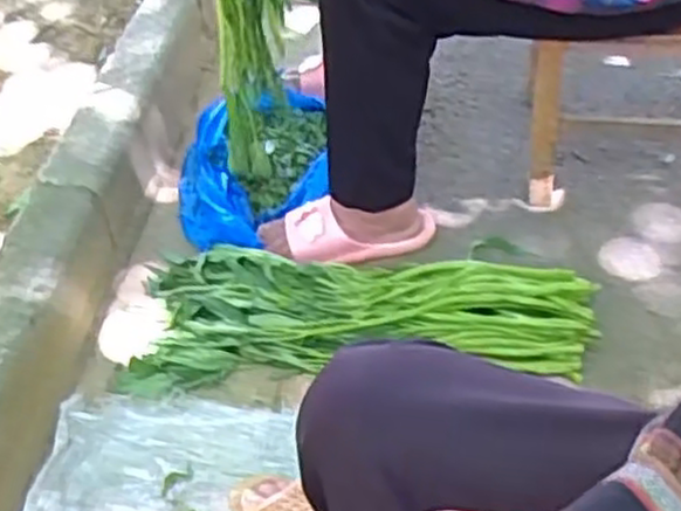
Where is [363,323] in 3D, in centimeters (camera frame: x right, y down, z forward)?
(2.8, 8.3, 106.5)

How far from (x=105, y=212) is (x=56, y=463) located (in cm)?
34.9

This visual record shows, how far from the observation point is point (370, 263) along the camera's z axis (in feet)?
3.85

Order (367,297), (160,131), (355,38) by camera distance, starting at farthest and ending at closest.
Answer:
(160,131)
(367,297)
(355,38)

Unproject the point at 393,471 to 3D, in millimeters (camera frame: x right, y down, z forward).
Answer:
(28, 115, 461)

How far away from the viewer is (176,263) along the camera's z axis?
122.8 centimetres

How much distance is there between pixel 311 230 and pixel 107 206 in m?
0.28

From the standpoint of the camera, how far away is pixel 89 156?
1205mm

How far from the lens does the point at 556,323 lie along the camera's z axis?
104.7 centimetres

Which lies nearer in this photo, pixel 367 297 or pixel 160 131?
pixel 367 297

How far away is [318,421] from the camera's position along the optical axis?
493 mm

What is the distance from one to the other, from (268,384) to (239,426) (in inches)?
3.17

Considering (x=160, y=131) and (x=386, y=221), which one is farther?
(x=160, y=131)

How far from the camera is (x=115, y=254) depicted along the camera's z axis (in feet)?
3.99

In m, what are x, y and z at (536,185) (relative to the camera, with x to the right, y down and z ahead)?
(0.270, -0.095, 1.228)

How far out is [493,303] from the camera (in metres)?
1.06

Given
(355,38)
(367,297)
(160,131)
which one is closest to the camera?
(355,38)

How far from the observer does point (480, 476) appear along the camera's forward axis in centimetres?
45.2

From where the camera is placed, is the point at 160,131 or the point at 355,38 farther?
the point at 160,131

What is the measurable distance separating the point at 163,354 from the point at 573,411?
71.3cm

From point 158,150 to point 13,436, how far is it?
54.4cm

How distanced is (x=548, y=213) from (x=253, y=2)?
0.49 m

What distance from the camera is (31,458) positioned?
1.00 metres
